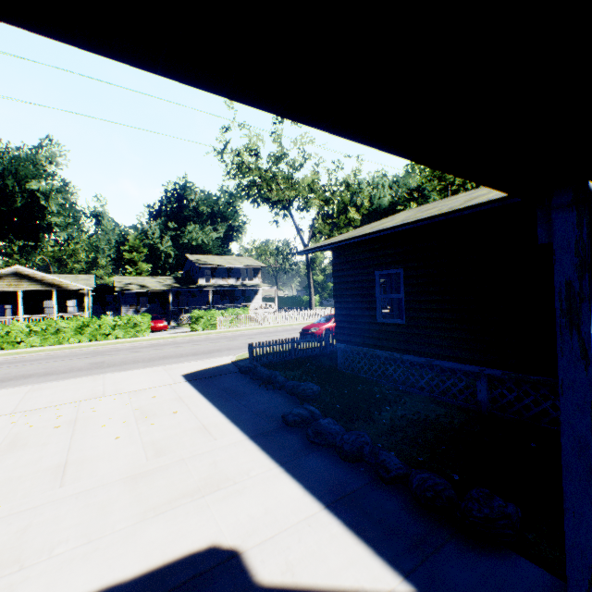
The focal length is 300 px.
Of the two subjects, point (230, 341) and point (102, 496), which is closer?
point (102, 496)

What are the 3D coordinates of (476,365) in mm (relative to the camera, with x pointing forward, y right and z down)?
(6906, 4219, 1629)

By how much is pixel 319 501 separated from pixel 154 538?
2.13 m

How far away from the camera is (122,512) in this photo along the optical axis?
408 centimetres

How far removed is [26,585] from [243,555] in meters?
2.23

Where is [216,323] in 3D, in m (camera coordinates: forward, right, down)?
(28.17, -7.53, 2.60)

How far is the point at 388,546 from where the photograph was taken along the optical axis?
3369 mm

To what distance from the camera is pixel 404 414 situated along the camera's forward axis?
690 cm

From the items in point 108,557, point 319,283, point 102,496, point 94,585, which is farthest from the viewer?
point 319,283

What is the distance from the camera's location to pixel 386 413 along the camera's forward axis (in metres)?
7.05

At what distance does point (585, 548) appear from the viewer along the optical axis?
2436 millimetres

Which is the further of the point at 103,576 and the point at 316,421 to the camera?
the point at 316,421

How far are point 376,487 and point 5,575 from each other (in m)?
4.49

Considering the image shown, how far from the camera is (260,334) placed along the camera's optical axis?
2322cm

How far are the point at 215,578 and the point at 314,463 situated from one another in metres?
2.31

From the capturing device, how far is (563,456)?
254 cm

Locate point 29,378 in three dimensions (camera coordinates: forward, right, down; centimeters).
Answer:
(1184, -1067, 331)

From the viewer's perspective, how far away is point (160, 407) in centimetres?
809

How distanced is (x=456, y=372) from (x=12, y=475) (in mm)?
9269

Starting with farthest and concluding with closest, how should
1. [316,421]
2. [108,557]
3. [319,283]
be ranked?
[319,283]
[316,421]
[108,557]

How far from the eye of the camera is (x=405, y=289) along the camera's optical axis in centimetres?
845

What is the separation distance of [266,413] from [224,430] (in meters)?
1.19

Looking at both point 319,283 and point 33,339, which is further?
point 319,283
